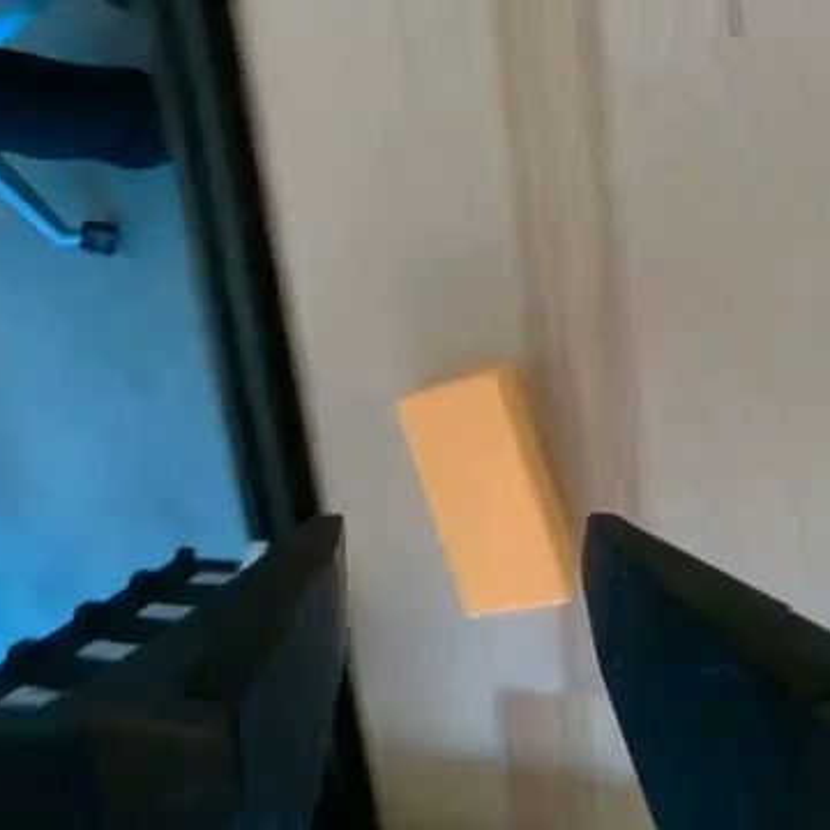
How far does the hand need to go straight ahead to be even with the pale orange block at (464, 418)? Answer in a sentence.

The forward offset of the pale orange block at (464, 418) from the gripper's fingertips along the gripper's axis is 8.8 cm.

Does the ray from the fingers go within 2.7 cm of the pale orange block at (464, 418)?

Yes.

